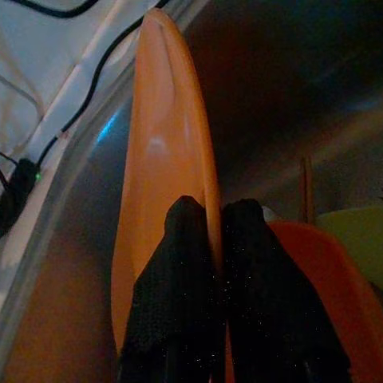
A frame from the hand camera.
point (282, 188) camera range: 31.5 centimeters
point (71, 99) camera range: 40.6 centimeters
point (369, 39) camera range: 25.3 centimeters
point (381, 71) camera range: 26.8 centimeters
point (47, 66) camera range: 37.9 centimeters
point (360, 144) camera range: 27.1 centimeters
